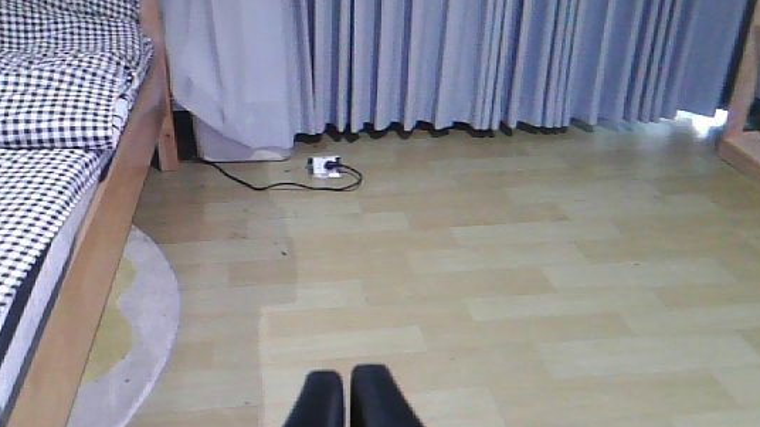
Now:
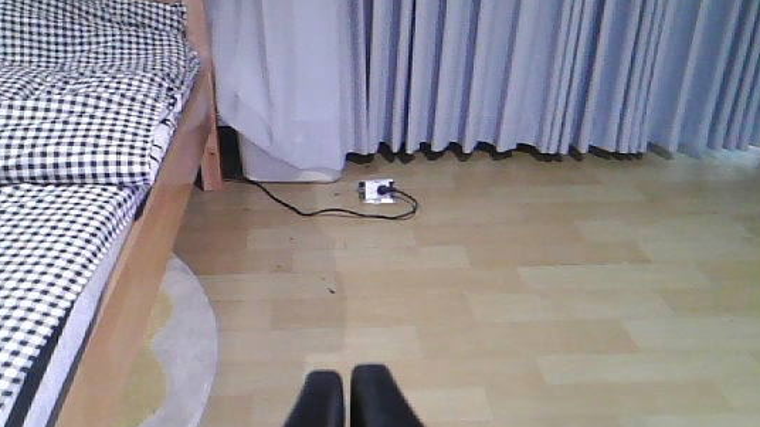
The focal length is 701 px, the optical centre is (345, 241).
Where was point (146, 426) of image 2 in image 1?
[117, 369]
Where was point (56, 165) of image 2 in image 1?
[27, 130]
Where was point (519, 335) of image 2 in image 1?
[452, 283]
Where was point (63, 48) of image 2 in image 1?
[24, 35]
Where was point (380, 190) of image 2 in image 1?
[327, 166]
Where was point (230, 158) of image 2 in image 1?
[185, 141]
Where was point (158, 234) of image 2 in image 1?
[121, 199]
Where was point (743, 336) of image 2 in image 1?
[646, 277]
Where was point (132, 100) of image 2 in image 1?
[93, 74]
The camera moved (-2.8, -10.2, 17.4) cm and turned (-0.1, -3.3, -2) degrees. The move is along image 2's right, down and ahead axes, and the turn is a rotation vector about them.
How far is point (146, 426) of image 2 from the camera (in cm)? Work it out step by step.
Same point in image 1: (117, 369)
Lens distortion: small
Corrected for the turn = (117, 369) rotated by (0.1, 3.3, 2) degrees = (157, 358)
Disparity in y = 358 - 426 = -68 px
Pixels from centre = 358 - 241 = 117 px
Depth = (focal length * move down - pixels from centre * move ahead) / disparity = (701 * (-10.2) - 117 * 17.4) / (-68) = (-7150.2 - 2035.8) / (-68) = -9186 / (-68) = 135.1 cm
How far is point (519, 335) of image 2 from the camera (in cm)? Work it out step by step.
Same point in image 1: (452, 283)
Lens distortion: small
Corrected for the turn = (452, 283) rotated by (0.1, 3.3, 2) degrees = (492, 287)
Disparity in y = 287 - 335 = -48 px
Pixels from centre = 287 - 241 = 46 px
Depth = (focal length * move down - pixels from centre * move ahead) / disparity = (701 * (-10.2) - 46 * 17.4) / (-48) = (-7150.2 - 800.4) / (-48) = -7950.6 / (-48) = 165.6 cm
